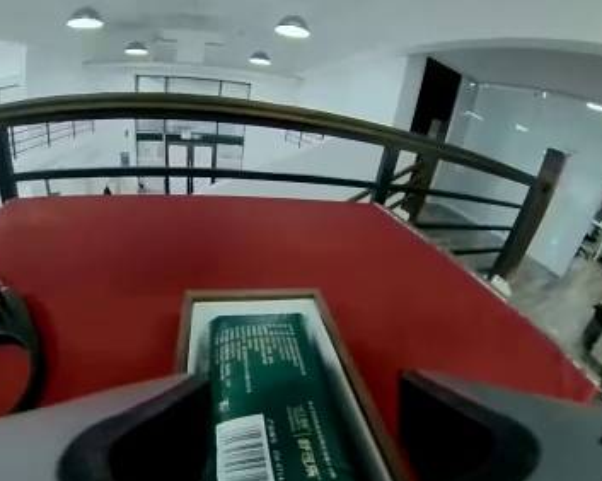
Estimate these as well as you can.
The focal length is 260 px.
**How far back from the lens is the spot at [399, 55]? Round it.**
Roughly 319 cm.

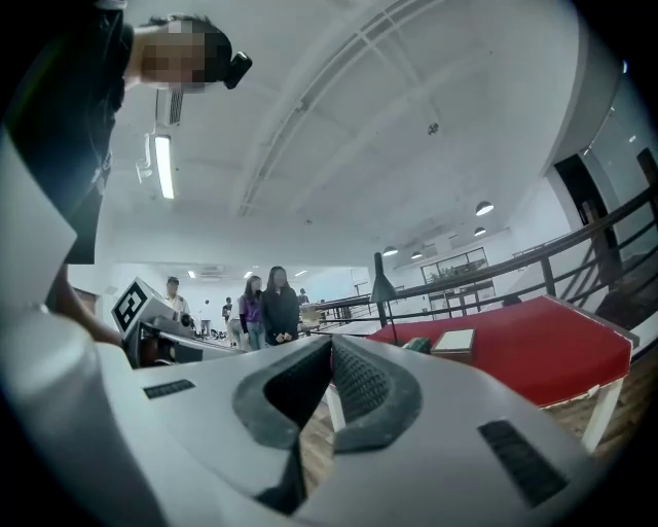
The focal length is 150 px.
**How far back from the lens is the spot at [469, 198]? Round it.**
Roughly 432 cm.

